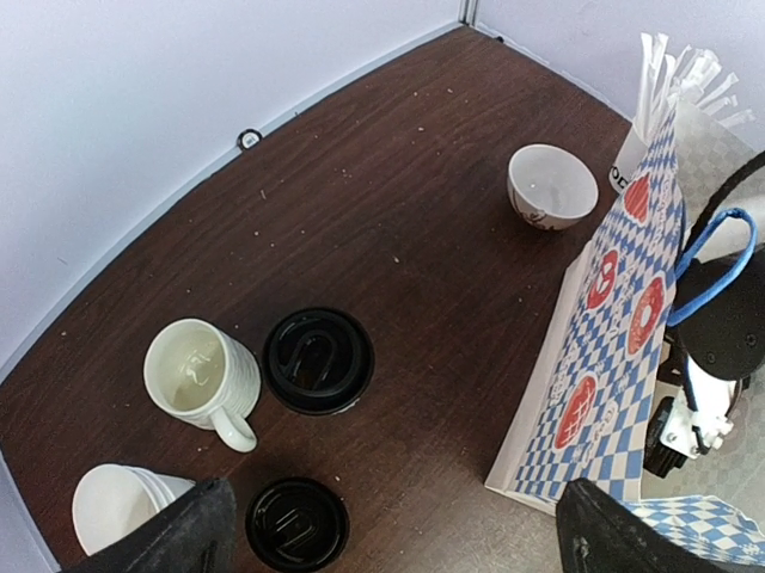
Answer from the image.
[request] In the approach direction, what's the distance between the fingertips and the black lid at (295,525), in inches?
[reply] 5.4
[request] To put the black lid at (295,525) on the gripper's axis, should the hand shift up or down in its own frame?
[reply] down
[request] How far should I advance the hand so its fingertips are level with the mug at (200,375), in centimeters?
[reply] 26.5
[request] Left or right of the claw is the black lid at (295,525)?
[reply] left
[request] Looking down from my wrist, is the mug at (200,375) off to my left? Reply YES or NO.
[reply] YES
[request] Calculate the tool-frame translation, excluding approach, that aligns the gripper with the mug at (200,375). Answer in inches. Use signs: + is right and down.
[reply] -8.5, 6.1
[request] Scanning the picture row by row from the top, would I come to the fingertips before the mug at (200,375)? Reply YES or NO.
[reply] NO
